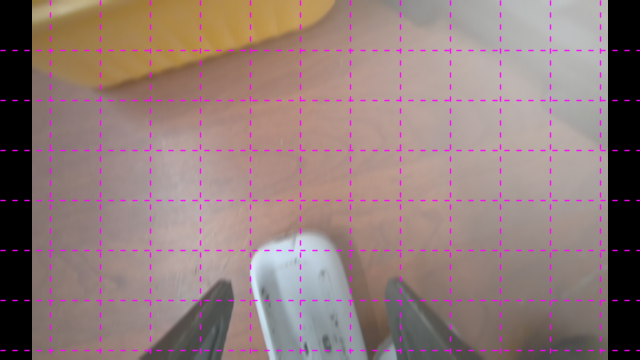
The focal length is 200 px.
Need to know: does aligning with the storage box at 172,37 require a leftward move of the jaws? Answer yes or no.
yes
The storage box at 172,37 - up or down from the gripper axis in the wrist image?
up
